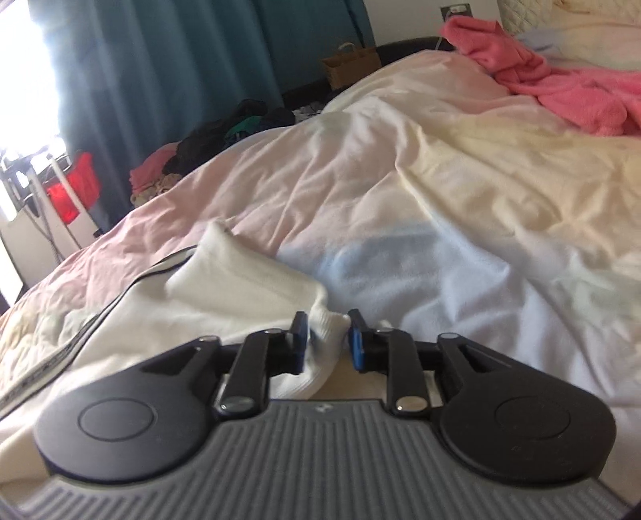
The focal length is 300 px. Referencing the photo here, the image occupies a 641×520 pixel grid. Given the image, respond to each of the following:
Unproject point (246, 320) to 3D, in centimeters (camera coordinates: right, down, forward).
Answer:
(-5.2, 4.7, 19.0)

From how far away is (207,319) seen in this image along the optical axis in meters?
0.196

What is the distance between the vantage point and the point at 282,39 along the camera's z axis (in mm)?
1258

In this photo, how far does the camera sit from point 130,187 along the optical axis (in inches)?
50.38

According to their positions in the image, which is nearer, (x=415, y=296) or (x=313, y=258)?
(x=415, y=296)

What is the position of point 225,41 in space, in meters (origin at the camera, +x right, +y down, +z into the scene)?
(-0.498, -1.038, 1.153)

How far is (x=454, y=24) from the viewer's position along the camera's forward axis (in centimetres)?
44.7

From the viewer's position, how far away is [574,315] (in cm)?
13.4

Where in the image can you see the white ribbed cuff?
[325, 326]

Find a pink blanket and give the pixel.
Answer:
(561, 79)

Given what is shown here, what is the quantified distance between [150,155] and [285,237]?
4.605 ft

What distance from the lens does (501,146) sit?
0.294 meters

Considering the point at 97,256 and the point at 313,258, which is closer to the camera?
the point at 313,258

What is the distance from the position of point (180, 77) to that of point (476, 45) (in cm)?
133.9

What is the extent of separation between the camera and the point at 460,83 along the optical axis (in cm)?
42.2

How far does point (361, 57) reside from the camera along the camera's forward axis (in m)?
1.152

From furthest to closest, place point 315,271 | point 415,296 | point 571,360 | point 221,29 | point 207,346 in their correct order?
1. point 221,29
2. point 315,271
3. point 415,296
4. point 571,360
5. point 207,346

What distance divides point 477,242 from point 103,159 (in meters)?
1.622

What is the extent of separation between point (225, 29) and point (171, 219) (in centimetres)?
133.1
